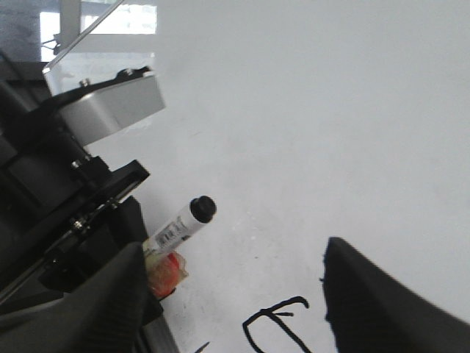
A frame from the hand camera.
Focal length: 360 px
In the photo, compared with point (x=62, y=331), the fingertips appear higher.
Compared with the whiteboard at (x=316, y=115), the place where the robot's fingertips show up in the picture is lower.
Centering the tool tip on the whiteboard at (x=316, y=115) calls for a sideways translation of 7.9 centimeters to the right.
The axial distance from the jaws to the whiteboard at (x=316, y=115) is 24.4 centimeters.
